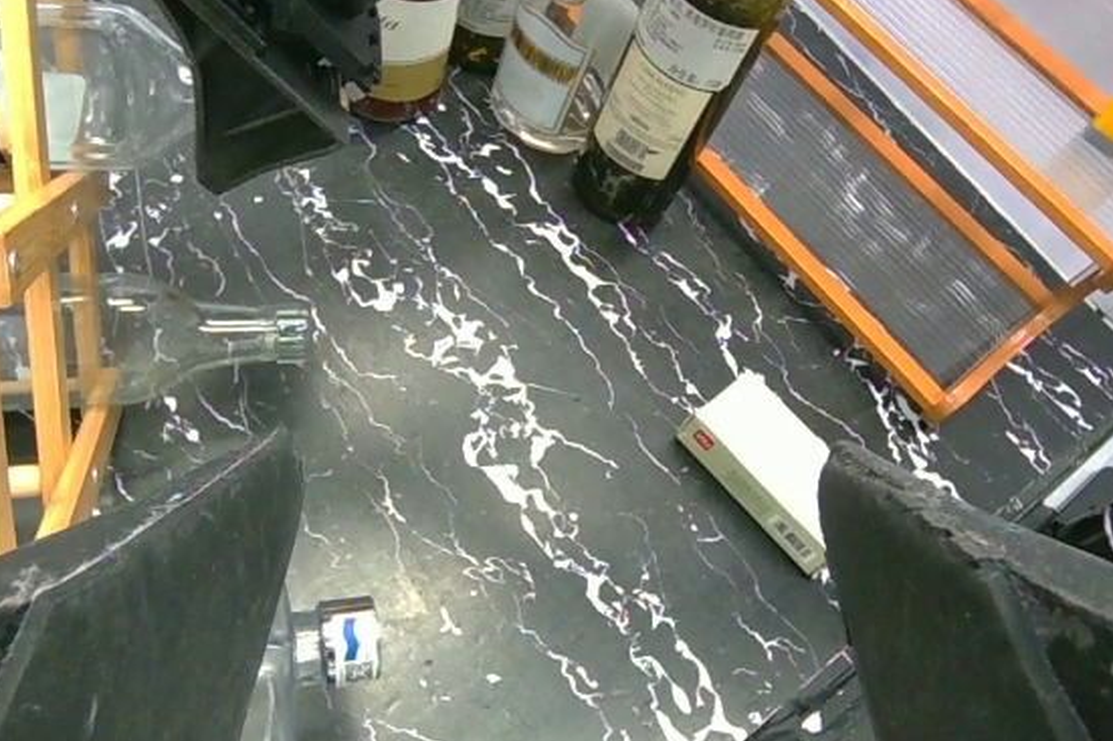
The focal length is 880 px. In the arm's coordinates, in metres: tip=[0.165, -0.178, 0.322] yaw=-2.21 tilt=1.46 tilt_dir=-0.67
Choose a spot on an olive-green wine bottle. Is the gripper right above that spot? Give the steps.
Olive-green wine bottle: pixel (718, 3)
Going straight down, the gripper lands at: (357, 738)
Error right in the image ~ 0.127 m
Error up in the image ~ 0.346 m
Image right, in the arm's axes = (cos(yaw), sin(yaw)) = (cos(-2.21), sin(-2.21)) = (-0.597, -0.803)
Image up, in the arm's axes = (-sin(yaw), cos(yaw)) = (0.803, -0.597)
Move = error right * image right + error up * image up = 0.127 * (-0.597, -0.803) + 0.346 * (0.803, -0.597) = (0.202, -0.309) m
New position = tip + move = (0.165, -0.178) + (0.202, -0.309) = (0.367, -0.487) m
Length of the move = sqrt(0.202**2 + (-0.309)**2) = 0.369 m
Lined up (within 0.02 m)? 0.369 >= 0.02, so no
